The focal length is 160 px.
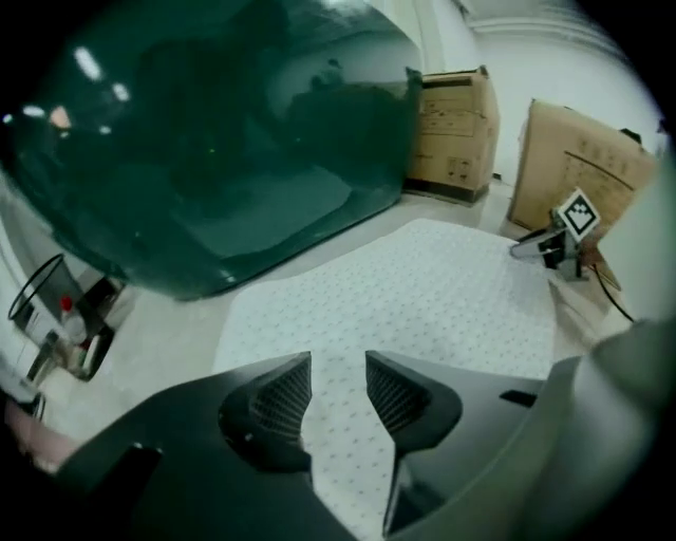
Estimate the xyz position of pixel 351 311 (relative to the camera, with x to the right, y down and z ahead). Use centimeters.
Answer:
(1.9, 5.3, 21.0)

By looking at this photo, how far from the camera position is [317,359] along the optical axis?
0.162 meters

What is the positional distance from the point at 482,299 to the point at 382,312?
154 millimetres

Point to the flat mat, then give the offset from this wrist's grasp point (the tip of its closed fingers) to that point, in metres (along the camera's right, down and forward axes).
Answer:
(423, 284), offset (0.125, -0.034, 0.118)

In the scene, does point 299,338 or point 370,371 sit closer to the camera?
point 370,371

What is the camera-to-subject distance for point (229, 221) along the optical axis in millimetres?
197

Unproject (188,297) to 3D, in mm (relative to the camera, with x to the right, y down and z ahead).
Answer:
(-292, 50, 246)

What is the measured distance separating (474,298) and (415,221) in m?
0.291

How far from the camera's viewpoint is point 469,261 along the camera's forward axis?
252 millimetres

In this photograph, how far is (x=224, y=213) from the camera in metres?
0.186

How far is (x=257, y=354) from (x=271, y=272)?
6.63 inches

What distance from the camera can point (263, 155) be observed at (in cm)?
17.6

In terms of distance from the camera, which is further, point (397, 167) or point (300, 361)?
point (397, 167)

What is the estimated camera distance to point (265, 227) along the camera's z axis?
9.61 inches

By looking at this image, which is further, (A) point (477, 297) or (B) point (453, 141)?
(B) point (453, 141)

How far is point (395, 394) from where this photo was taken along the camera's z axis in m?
0.074

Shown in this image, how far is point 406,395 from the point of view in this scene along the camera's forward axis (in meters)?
0.066

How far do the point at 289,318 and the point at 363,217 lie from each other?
33.2 centimetres
